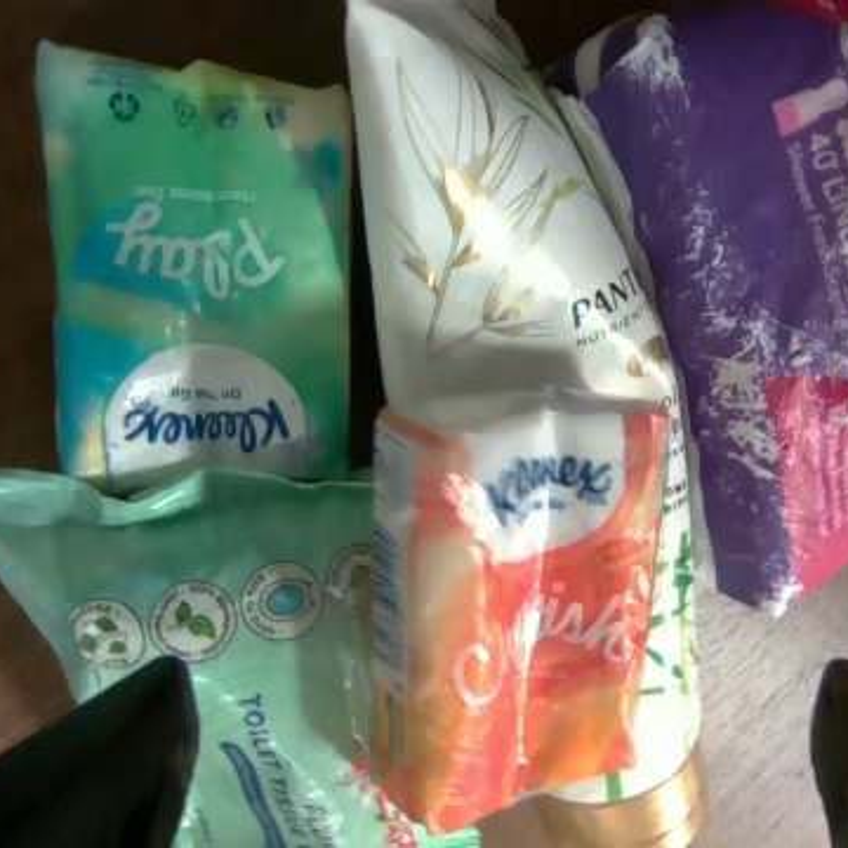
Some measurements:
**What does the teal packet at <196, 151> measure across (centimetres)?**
4.9

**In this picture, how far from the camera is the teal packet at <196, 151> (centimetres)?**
13.1

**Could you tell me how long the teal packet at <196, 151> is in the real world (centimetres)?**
7.1

